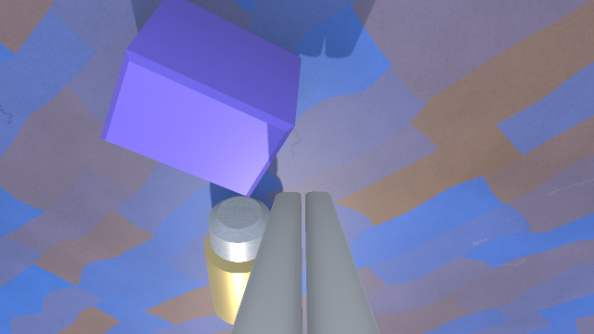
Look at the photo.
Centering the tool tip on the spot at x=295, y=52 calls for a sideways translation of 0.2 cm to the left.
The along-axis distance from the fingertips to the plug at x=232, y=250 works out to 0.7 cm.
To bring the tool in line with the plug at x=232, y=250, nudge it left.
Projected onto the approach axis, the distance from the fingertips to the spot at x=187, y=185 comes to 2.7 cm.
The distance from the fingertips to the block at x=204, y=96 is 3.7 cm.
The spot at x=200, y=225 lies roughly 5.7 cm from the fingertips.
